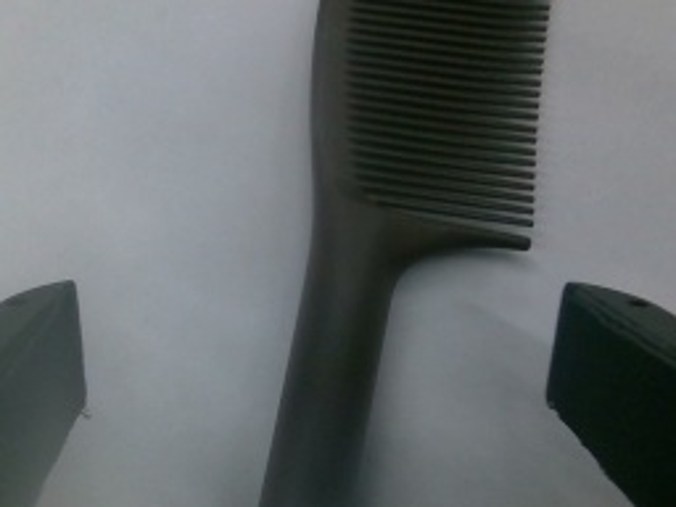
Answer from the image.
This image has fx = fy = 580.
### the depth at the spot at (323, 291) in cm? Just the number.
12.5

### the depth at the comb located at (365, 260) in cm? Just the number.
12.5

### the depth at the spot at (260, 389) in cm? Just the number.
13.0

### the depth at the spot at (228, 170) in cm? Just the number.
13.9

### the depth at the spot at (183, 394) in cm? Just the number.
13.1

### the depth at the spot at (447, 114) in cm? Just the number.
13.4

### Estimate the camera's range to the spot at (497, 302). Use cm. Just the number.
12.9

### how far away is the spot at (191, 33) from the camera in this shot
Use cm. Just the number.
14.5

